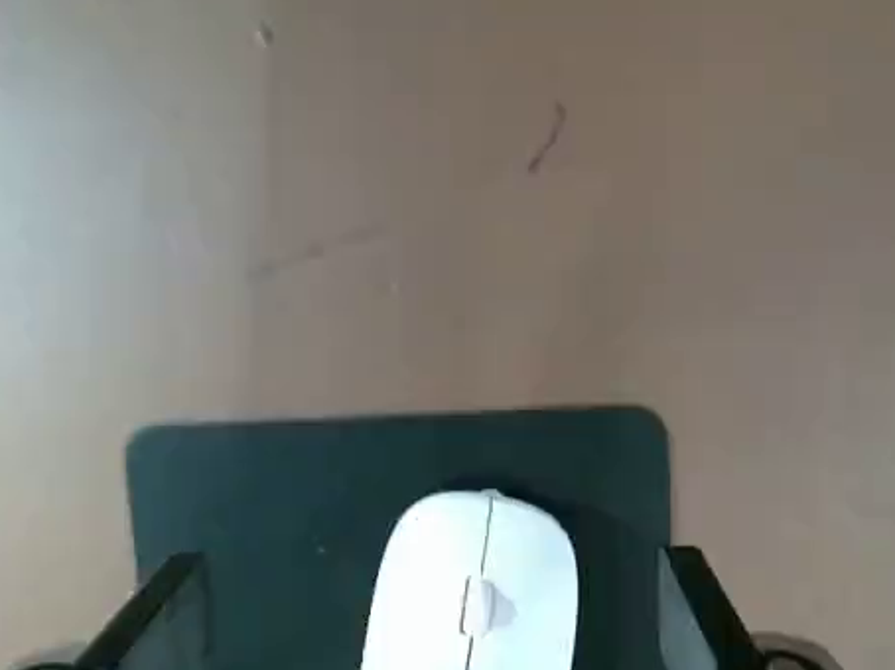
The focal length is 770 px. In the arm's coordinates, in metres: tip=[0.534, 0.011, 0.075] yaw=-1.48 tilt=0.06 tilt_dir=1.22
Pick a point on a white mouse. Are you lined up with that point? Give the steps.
White mouse: at (474, 603)
Going straight down, the gripper lands at: (469, 451)
Offset right in the picture ≈ 0.003 m
Offset up in the picture ≈ -0.035 m
Picture right, in the arm's axes = (cos(yaw), sin(yaw)) = (cos(-1.48), sin(-1.48)) = (0.091, -0.996)
Picture up, in the arm's axes = (-sin(yaw), cos(yaw)) = (0.996, 0.091)
Move = offset right × picture right + offset up × picture up = 0.003 × (0.091, -0.996) + (-0.035) × (0.996, 0.091) = (-0.035, -0.006) m
Target = tip + move = (0.534, 0.011) + (-0.035, -0.006) = (0.499, 0.005) m
Length of the move = √((-0.035)² + (-0.006)²) = 0.036 m
Lined up (within 0.02 m)? 0.036 ≥ 0.02, so no
